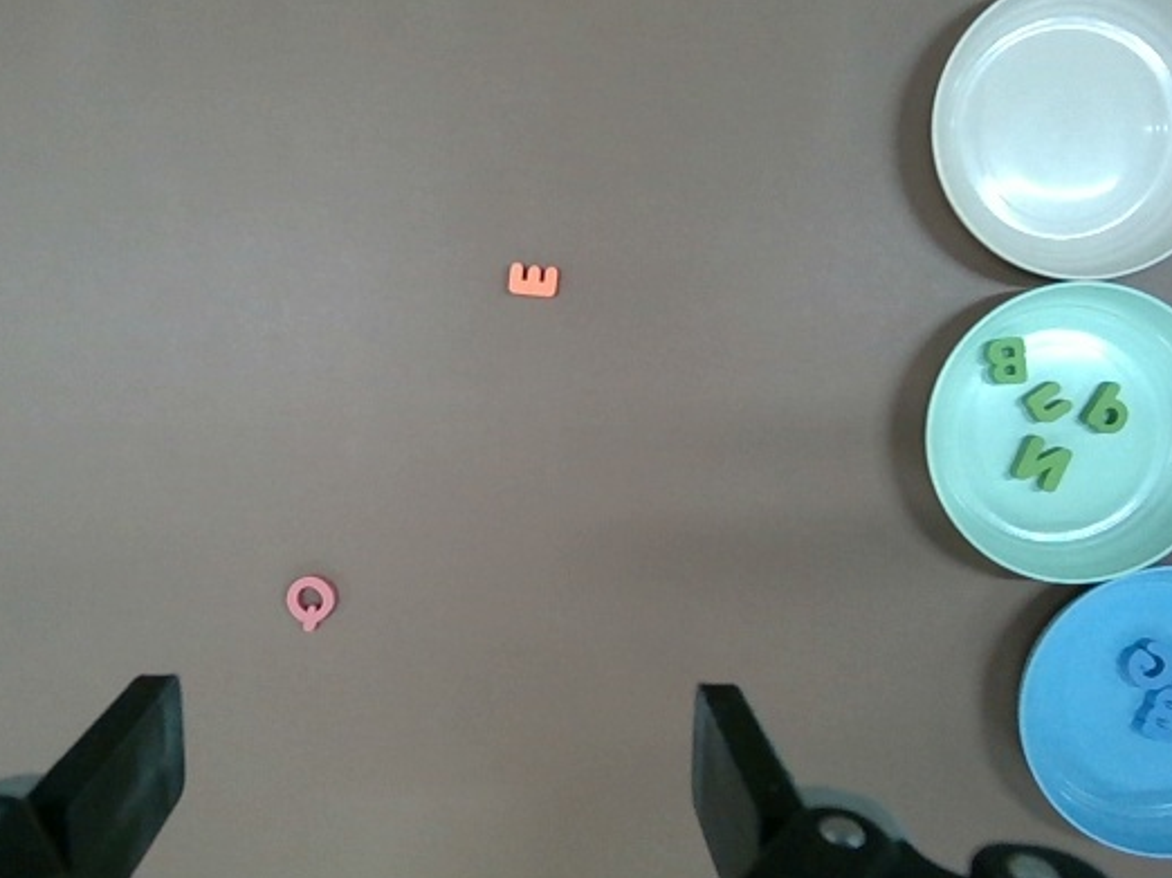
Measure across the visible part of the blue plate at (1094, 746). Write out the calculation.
Physical span ≈ 17.8 cm
Edge pixels: (1111, 580), (1111, 847)
Span in the image = 847 - 580 = 267 px
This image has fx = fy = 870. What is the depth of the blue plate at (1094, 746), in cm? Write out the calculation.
Distance from the camera = focal length × physical span / span in the image = 870 × 17.8 / 267 = 58.0 cm
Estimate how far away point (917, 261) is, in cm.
58.6
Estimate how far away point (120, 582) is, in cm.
61.5
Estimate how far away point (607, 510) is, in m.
0.601
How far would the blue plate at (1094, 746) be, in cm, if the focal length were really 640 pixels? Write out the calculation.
Distance from the camera = focal length × physical span / span in the image = 640 × 17.8 / 267 = 42.7 cm
